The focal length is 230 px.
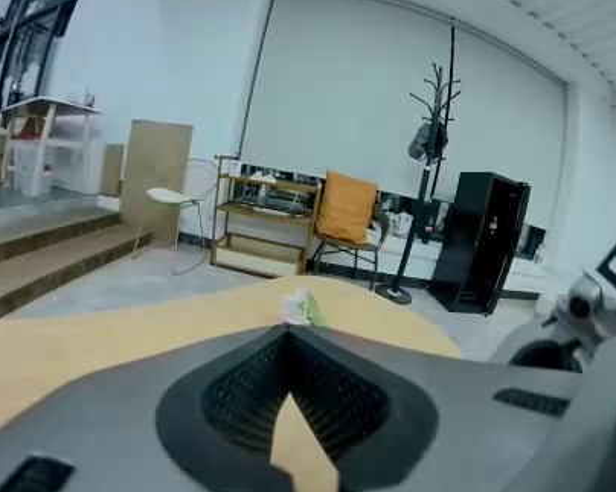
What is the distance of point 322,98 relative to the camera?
5.503 ft

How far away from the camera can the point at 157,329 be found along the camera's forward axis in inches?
13.28

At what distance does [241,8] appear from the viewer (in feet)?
4.095

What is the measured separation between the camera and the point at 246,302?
491mm

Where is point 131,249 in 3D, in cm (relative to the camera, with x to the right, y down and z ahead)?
(-126.7, 5.5, 140.8)

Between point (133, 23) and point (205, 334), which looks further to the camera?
point (133, 23)

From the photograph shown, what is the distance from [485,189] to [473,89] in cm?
115.1

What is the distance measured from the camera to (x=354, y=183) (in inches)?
64.28

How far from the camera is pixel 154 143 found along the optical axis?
60.42 inches

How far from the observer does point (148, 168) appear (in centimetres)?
157.9

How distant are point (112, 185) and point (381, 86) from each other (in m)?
2.546

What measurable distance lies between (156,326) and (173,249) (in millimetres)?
1546

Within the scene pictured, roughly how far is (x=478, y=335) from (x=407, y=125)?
1.710 m

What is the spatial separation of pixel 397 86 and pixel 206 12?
5.835 ft

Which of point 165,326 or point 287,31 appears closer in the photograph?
point 165,326

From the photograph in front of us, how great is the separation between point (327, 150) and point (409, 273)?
1.261 metres

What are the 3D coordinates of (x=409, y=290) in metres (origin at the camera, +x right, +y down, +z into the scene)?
(0.867, 0.390, 1.924)

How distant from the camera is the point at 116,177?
5.201 feet

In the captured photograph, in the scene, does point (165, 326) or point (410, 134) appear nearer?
point (165, 326)

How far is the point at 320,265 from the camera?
6.328 feet

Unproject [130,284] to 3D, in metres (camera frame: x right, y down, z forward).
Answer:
(-0.994, 0.245, 1.098)
